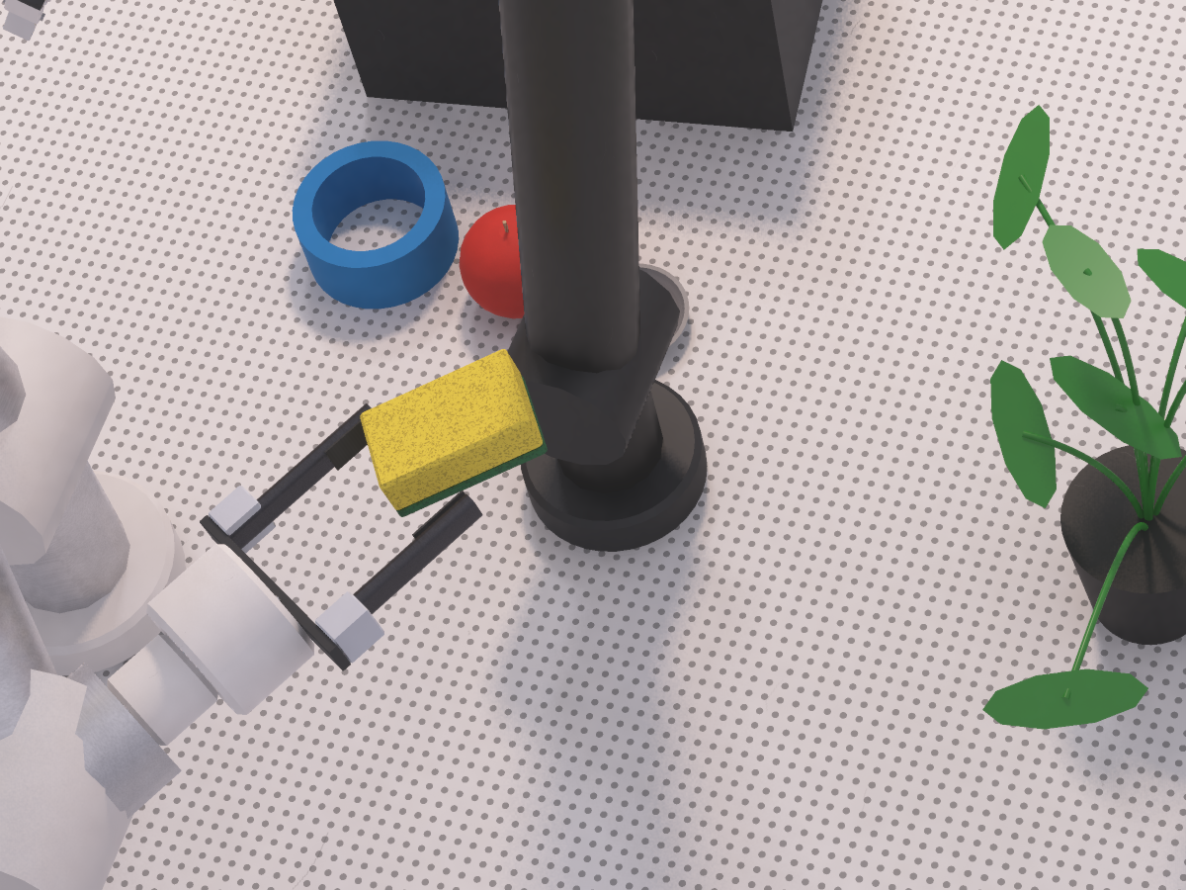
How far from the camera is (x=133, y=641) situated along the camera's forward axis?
2009 mm

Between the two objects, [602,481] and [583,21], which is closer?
[583,21]

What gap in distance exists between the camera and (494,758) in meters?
1.946

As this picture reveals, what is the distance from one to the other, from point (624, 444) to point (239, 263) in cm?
39.6

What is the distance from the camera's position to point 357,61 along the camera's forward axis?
7.207ft

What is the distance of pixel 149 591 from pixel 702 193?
0.454m

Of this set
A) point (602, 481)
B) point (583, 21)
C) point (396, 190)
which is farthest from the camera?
point (396, 190)

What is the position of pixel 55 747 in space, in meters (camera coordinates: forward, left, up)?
(1.677, 0.279, -0.157)

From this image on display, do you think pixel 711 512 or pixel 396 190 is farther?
pixel 396 190

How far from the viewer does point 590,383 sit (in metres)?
1.870

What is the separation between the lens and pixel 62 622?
6.570ft

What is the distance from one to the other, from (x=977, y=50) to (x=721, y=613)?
1.488 feet

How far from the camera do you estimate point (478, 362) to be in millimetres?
1762

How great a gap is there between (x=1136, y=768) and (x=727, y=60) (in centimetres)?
54.4

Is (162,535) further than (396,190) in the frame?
No

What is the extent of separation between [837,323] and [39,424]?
52.3cm

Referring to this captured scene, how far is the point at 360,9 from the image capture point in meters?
2.145

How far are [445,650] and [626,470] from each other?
15.8 centimetres

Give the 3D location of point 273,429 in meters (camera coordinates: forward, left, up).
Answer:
(2.097, 0.207, 0.010)

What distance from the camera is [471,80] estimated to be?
218.7 centimetres

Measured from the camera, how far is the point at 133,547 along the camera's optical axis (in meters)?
2.023

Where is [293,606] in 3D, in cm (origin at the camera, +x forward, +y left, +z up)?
(171.6, 15.9, -8.6)

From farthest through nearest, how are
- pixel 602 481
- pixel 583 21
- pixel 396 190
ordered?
pixel 396 190 → pixel 602 481 → pixel 583 21
